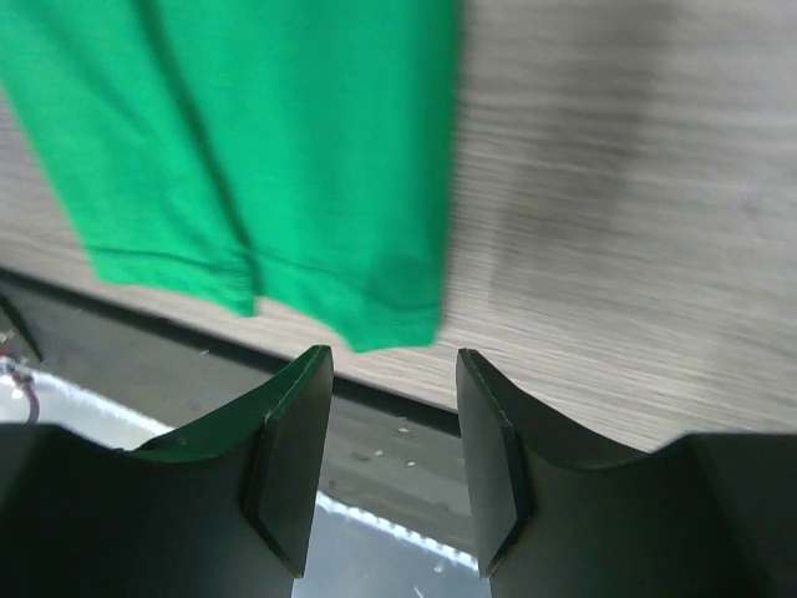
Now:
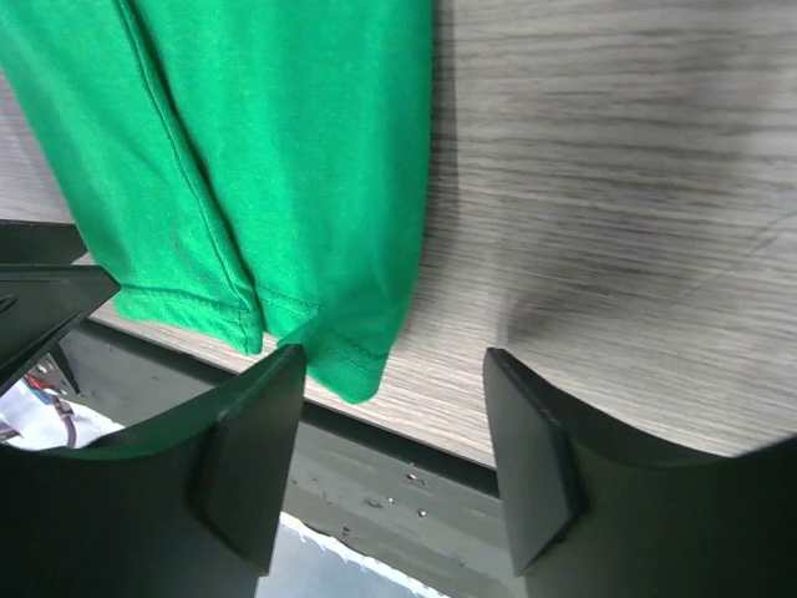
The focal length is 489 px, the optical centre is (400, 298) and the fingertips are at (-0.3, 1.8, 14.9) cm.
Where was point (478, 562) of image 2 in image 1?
[463, 506]
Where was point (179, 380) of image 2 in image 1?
[159, 345]
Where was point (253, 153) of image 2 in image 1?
[258, 114]
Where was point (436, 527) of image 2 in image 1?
[423, 476]
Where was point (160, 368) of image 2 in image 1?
[137, 333]
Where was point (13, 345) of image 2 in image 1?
out of view
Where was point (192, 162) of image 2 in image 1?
[185, 122]
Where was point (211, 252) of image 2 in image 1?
[203, 215]
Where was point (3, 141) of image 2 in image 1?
out of view
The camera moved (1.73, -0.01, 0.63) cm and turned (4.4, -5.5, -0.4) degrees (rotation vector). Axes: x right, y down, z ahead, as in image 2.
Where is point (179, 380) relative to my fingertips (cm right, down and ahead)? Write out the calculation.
In image 1: (159, 345)
Lens distortion: small
With the camera's turn undone = (159, 345) rotated by (-4.4, 5.5, 0.4) degrees = (212, 379)
Disparity in x = 212 - 179 = 33 px
Pixels from centre = 212 - 400 = -188 px
Depth = (focal length * move right - pixels from centre * move ahead) / disparity = (489 * 1.73 - (-188) * 0.63) / 33 = (845.97 - (-118.44)) / 33 = 964.41 / 33 = 29.2 cm
Right of the camera = (x - centre x) * depth / focal length = (179 - 400) * 29.2 / 489 = -13.2 cm
Down from the camera = (y - centre y) * depth / focal length = (380 - 298) * 29.2 / 489 = 4.9 cm
From the fingertips = (right, down, depth) - fingertips = (-13.2, 4.9, 29.2) - (-0.3, 1.8, 14.9) = (-12.9, 3.1, 14.3) cm
If I closed now, would that point be between the fingertips? no
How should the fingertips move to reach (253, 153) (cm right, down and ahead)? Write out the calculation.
In image 1: (258, 114)
Lens distortion: small
With the camera's turn undone = (258, 114) rotated by (-4.4, 5.5, 0.4) degrees = (312, 159)
Disparity in x = 312 - 253 = 59 px
Pixels from centre = 312 - 400 = -88 px
Depth = (focal length * move right - pixels from centre * move ahead) / disparity = (489 * 1.73 - (-88) * 0.63) / 59 = (845.97 - (-55.44)) / 59 = 901.41 / 59 = 15.3 cm
Right of the camera = (x - centre x) * depth / focal length = (253 - 400) * 15.3 / 489 = -4.6 cm
Down from the camera = (y - centre y) * depth / focal length = (153 - 298) * 15.3 / 489 = -4.5 cm
From the fingertips = (right, down, depth) - fingertips = (-4.6, -4.5, 15.3) - (-0.3, 1.8, 14.9) = (-4.3, -6.3, 0.4) cm
If I closed now, would that point be between the fingertips? no
